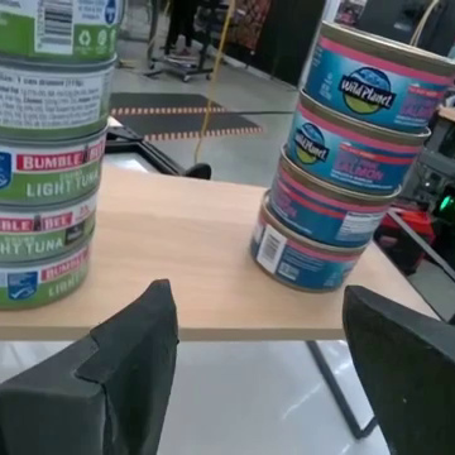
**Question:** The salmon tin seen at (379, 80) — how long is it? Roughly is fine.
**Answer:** 7 cm

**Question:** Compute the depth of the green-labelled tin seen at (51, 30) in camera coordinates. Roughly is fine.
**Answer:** 14 cm

